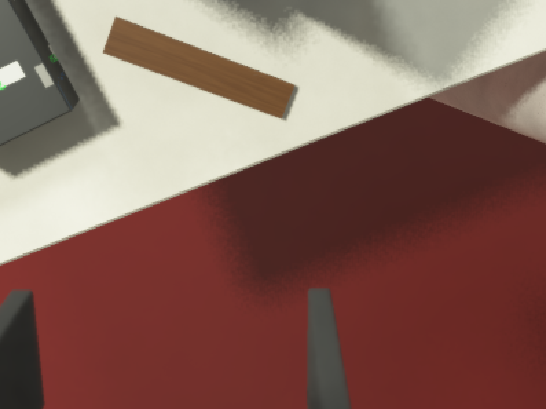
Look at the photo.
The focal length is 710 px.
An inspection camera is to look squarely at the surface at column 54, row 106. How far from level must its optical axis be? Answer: 90 degrees
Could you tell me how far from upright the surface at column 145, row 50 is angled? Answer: 90 degrees
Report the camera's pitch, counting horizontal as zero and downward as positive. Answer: 71 degrees
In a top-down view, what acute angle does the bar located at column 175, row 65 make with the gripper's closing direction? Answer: 22 degrees
